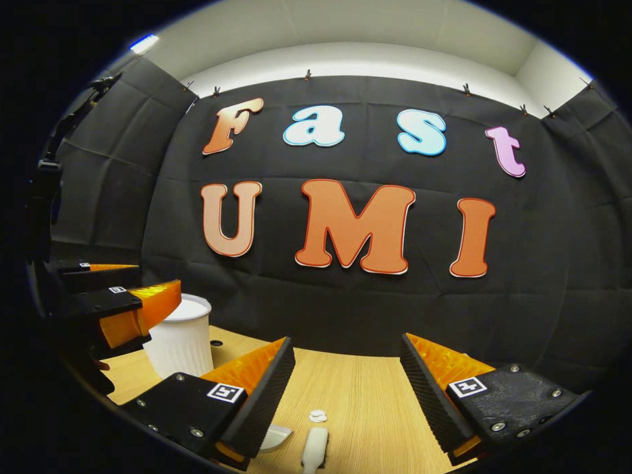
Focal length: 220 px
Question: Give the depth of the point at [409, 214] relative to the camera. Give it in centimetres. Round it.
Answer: 60 cm

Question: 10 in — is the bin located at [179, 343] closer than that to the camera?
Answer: No

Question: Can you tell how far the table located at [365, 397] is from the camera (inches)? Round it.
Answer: 15 in

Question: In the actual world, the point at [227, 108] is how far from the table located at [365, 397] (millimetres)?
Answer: 1395 mm

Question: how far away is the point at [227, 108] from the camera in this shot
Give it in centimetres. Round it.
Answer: 85 cm

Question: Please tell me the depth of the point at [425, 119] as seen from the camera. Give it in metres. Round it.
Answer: 0.62 m

